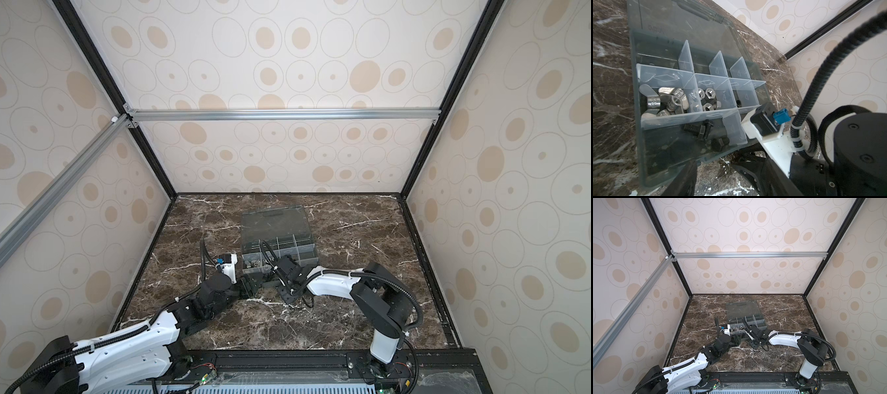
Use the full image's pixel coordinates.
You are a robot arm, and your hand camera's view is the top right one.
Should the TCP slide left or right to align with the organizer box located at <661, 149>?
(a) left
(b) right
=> a
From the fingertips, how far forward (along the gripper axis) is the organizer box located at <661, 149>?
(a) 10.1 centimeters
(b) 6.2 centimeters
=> b
